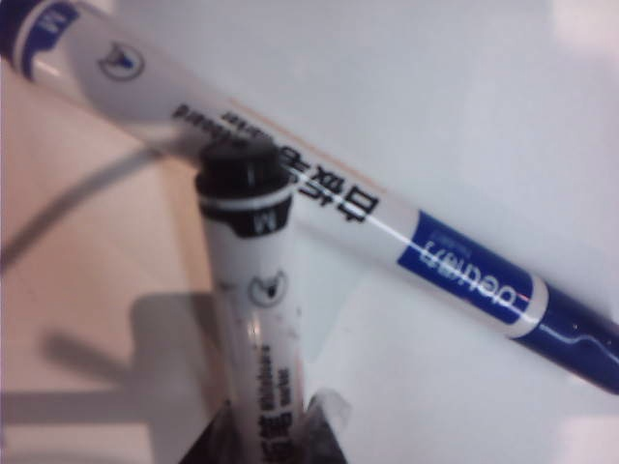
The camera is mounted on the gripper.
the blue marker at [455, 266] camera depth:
0.09 meters.
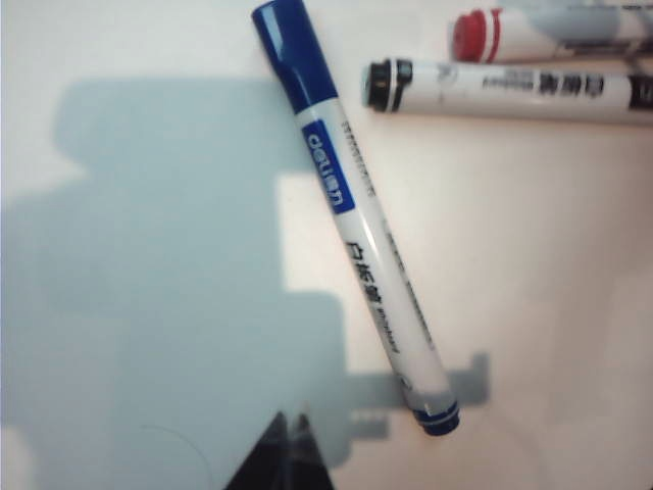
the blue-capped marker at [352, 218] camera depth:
0.14 meters.
